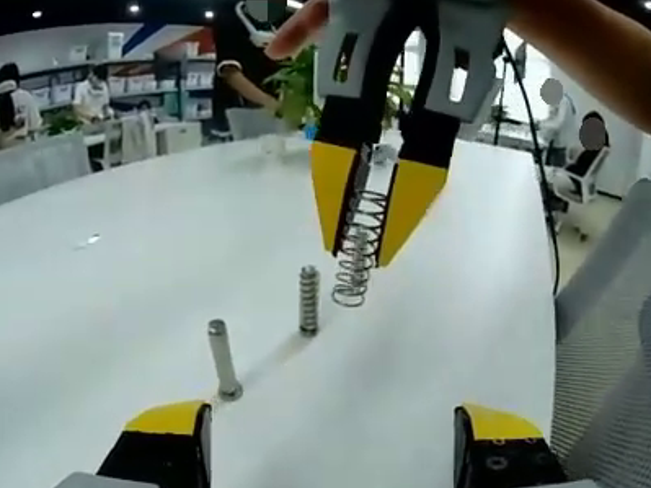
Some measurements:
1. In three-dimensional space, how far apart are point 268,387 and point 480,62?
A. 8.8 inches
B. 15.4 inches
A.
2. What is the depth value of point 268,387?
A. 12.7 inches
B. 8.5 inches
B.
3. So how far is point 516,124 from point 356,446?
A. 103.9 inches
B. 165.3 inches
B.
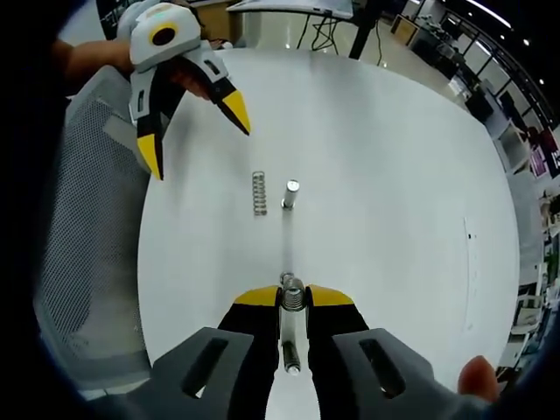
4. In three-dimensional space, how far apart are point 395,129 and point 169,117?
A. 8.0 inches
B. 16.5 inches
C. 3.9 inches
B.
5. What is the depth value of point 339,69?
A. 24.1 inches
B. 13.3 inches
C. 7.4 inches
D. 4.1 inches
B.
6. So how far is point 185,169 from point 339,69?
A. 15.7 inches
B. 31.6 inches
A.
